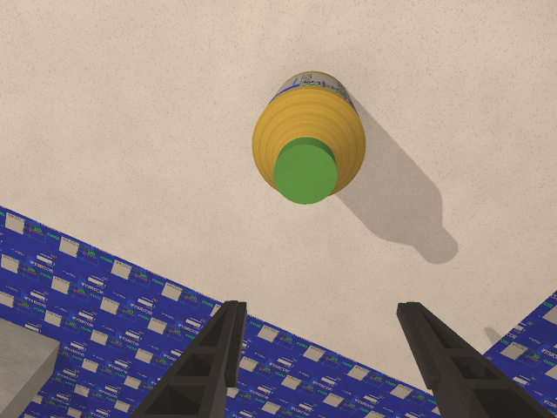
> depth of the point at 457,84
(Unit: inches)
10.7 inches
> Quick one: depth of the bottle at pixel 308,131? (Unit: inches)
6.9 inches
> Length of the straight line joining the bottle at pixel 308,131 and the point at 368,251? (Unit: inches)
8.0 inches
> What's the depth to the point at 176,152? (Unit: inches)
12.6 inches
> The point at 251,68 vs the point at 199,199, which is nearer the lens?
the point at 251,68
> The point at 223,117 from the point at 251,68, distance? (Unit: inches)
1.9 inches
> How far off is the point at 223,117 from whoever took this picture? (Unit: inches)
11.9 inches
